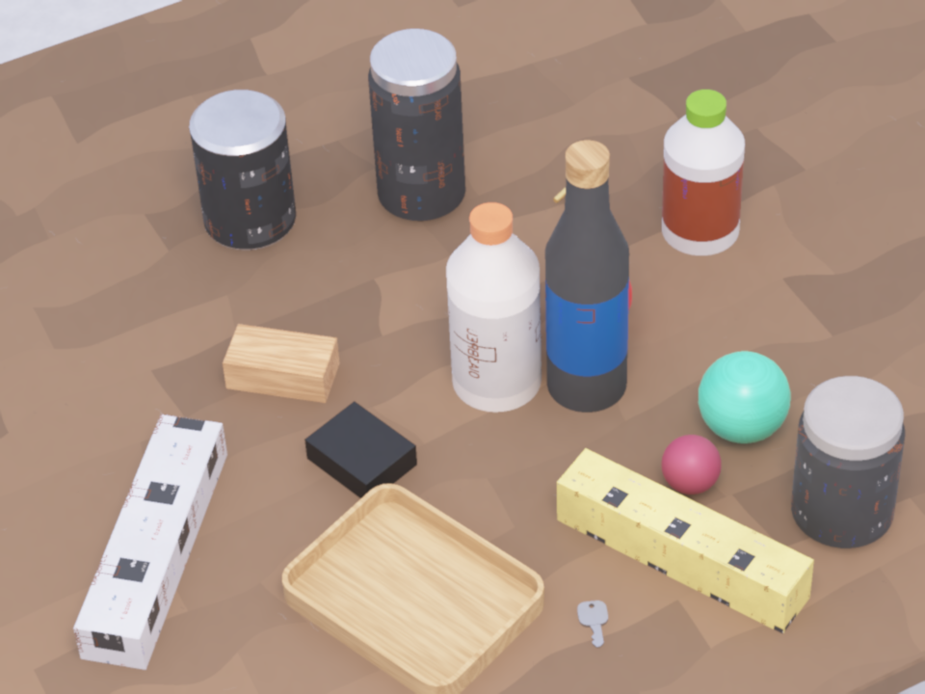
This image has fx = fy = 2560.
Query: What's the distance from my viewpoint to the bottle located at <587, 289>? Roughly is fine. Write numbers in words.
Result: One hundred eighty centimetres
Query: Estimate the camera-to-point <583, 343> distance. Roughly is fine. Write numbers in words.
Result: One hundred eighty-four centimetres
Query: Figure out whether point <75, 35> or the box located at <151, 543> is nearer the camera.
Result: The box located at <151, 543>
